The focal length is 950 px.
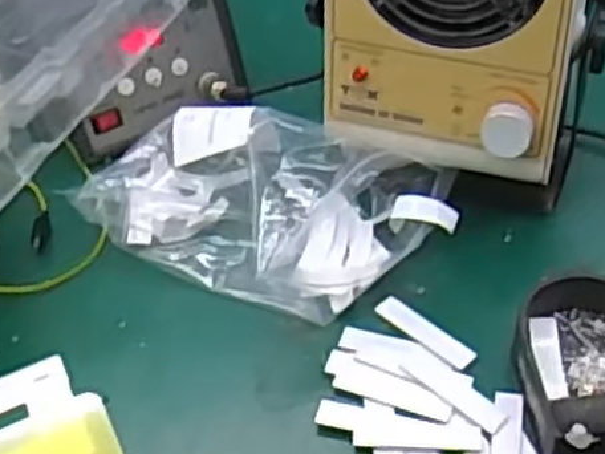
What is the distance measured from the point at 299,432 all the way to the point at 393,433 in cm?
4.9

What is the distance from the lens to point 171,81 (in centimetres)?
66.2

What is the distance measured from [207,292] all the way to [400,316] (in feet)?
0.374

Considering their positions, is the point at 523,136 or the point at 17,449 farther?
the point at 523,136

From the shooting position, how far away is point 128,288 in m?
0.576

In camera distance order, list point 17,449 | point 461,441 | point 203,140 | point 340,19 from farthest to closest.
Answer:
point 203,140
point 340,19
point 461,441
point 17,449

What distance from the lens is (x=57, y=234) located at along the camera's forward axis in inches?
24.07

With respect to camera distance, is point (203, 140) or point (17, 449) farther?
point (203, 140)

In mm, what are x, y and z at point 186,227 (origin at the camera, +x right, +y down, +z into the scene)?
(-72, 0, 598)

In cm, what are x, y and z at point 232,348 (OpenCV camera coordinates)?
(-3.8, 6.7, 54.1)

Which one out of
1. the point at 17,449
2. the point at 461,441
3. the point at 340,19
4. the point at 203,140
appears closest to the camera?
the point at 17,449

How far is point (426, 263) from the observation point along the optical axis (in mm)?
568

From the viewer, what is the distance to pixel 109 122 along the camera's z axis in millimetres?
655

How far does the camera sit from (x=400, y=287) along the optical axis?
22.06 inches

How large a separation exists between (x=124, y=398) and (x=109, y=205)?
139 millimetres

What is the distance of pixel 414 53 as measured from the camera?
0.534 metres

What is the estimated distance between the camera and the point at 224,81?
26.19 inches

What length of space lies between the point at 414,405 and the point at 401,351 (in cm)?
3.5

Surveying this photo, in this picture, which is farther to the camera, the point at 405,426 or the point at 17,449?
the point at 405,426

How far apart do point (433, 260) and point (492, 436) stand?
123 mm

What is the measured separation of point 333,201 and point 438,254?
2.80 inches

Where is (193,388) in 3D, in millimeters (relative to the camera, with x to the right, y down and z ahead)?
(-59, 87, 527)

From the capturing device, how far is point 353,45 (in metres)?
0.545
